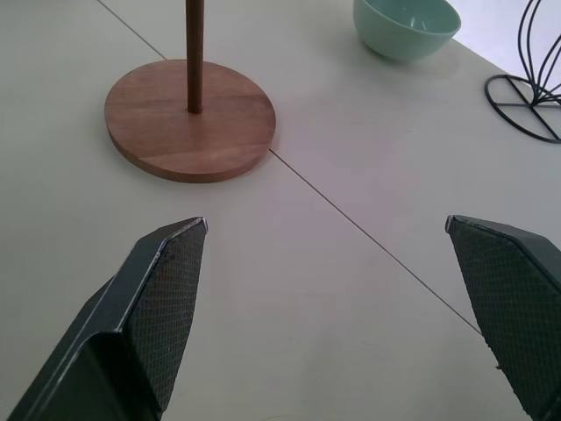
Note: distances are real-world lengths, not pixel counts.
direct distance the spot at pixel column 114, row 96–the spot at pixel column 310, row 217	193 mm
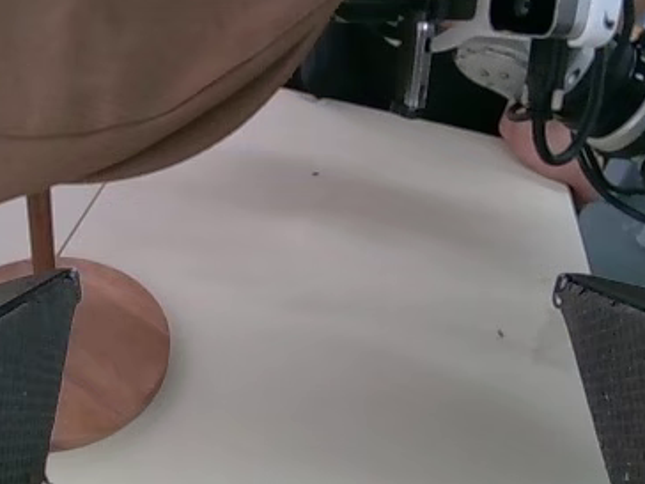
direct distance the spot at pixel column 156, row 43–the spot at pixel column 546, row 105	199 mm
